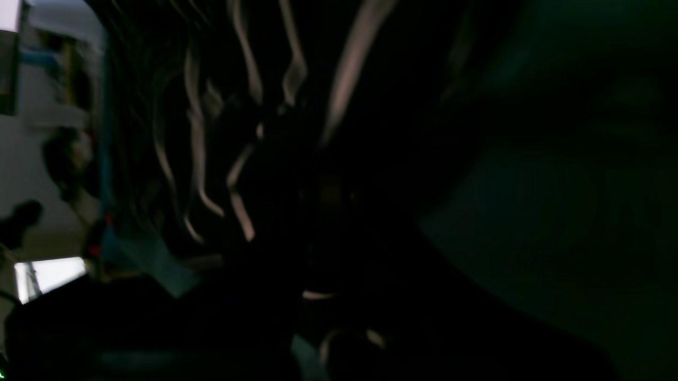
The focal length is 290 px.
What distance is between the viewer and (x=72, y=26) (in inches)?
21.32
